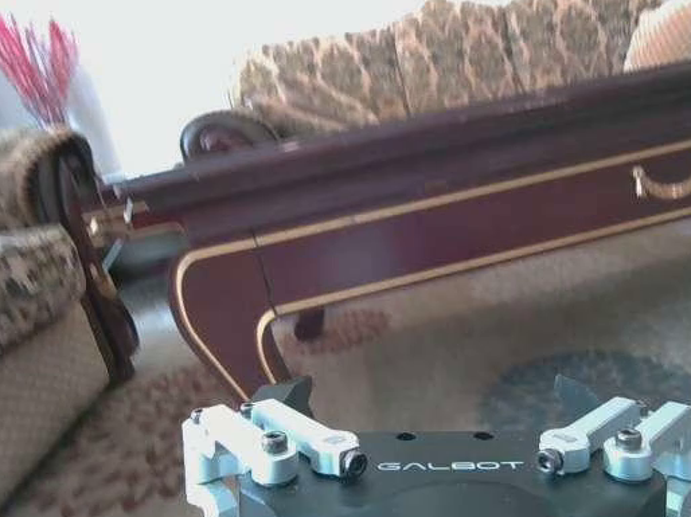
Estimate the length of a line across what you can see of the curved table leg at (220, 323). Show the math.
Real size ≈ 11.5 cm
Opposite edges: (183, 334), (272, 309)
Size in the image = √((272 − 183)² + (334 − 309)²) = 92 px
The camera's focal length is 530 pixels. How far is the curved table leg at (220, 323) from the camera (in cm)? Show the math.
Distance = focal length × real size ÷ size in the image = 530 × 11.5 ÷ 92 = 66.2 cm
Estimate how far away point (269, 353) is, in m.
0.69
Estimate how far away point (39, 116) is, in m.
2.28
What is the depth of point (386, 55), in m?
2.36
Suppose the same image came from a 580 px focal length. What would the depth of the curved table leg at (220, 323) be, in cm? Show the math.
Distance = focal length × real size ÷ size in the image = 580 × 11.5 ÷ 92 = 72.5 cm
